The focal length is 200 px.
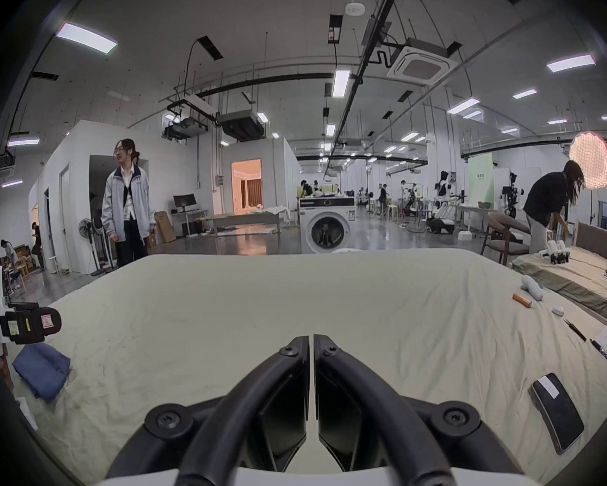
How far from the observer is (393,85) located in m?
5.419

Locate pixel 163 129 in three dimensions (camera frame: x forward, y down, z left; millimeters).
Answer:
(4828, -3687, 4570)

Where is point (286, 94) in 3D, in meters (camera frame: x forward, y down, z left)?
(6.620, -5.945, 0.774)

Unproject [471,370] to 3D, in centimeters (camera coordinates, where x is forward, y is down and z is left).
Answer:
(21.1, 21.7, -28.5)

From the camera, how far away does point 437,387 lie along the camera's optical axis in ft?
0.681

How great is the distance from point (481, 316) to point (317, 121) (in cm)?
943.8

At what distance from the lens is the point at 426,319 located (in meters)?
0.380

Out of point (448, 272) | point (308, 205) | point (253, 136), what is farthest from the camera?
point (253, 136)

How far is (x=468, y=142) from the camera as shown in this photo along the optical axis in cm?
714.7

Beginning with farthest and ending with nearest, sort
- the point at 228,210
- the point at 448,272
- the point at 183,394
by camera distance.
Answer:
the point at 228,210 → the point at 448,272 → the point at 183,394

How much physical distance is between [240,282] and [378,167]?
8068mm

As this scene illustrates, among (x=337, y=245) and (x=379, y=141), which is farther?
(x=379, y=141)

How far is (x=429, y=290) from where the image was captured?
0.509m

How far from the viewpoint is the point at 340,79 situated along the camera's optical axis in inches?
127.17

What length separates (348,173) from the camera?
7.590 metres

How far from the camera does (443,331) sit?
32.7cm

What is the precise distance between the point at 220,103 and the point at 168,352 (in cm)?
739.4

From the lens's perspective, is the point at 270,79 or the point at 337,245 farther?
the point at 270,79

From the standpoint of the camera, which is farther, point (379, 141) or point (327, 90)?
point (379, 141)

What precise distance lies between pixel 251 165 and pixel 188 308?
7.271m

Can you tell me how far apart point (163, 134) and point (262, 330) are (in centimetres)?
722.9

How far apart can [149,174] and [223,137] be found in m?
3.410

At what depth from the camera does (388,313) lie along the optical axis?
433 mm
